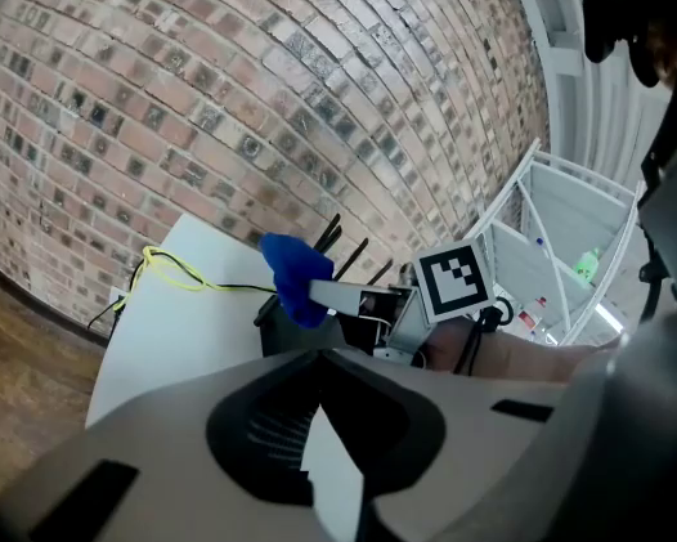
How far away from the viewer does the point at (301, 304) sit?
227 mm

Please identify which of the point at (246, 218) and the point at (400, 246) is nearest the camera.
the point at (246, 218)

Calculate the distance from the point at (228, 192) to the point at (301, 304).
351 mm

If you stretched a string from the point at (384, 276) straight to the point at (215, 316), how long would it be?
678 mm

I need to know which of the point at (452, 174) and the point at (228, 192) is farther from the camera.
the point at (452, 174)

